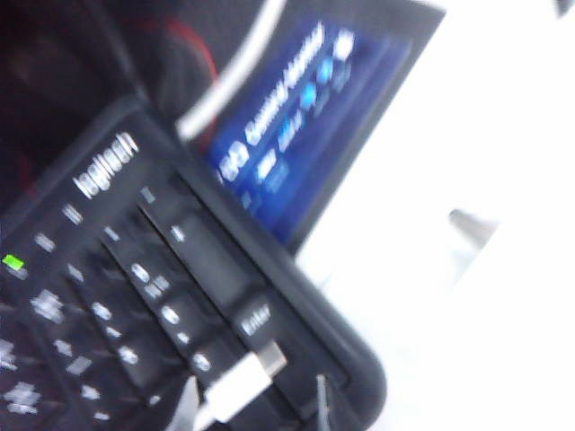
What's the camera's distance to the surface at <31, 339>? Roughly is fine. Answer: I'd estimate 0.15 m.
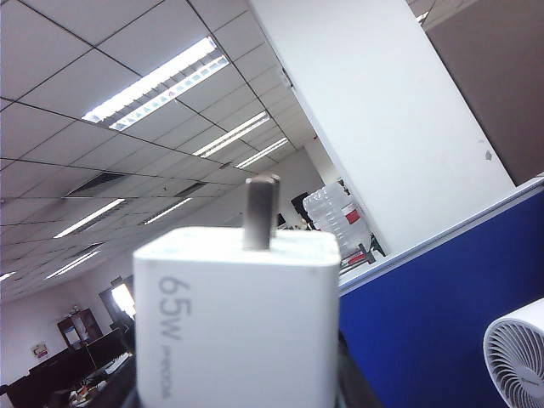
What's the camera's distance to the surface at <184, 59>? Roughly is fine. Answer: I'd estimate 2.85 m.
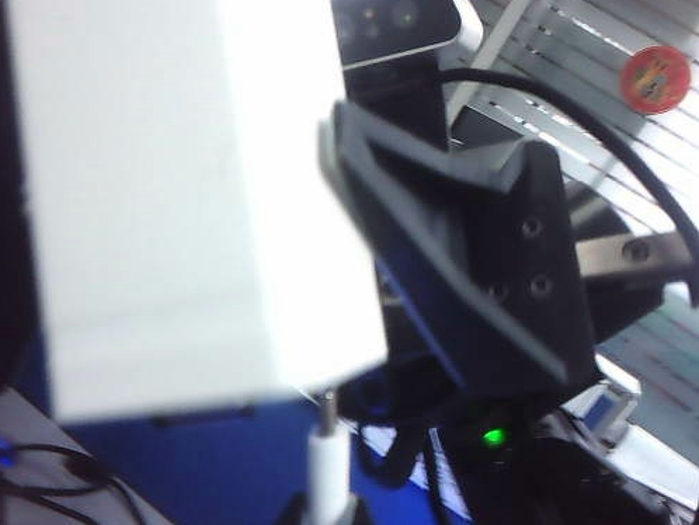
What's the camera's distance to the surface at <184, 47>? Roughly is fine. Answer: I'd estimate 0.08 m.
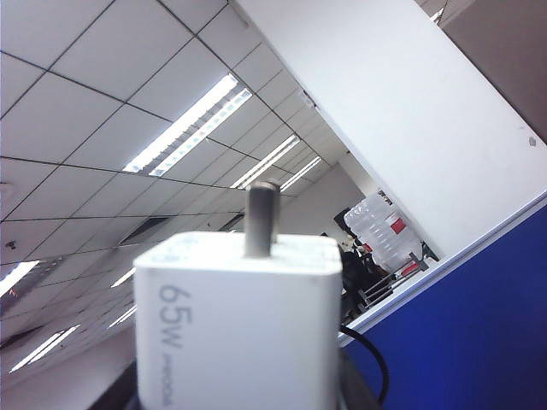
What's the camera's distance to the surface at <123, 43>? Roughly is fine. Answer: I'd estimate 1.81 m.
